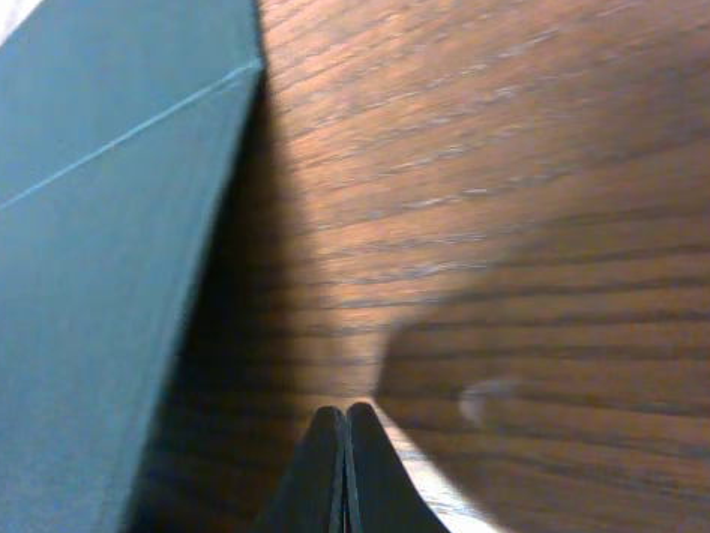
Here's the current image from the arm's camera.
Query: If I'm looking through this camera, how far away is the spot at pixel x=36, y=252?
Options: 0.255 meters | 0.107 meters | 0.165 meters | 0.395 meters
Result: 0.165 meters
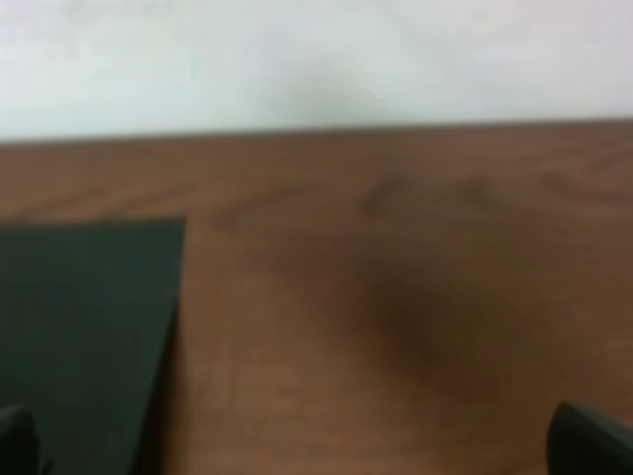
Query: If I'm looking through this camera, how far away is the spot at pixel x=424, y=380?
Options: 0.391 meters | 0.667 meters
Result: 0.391 meters
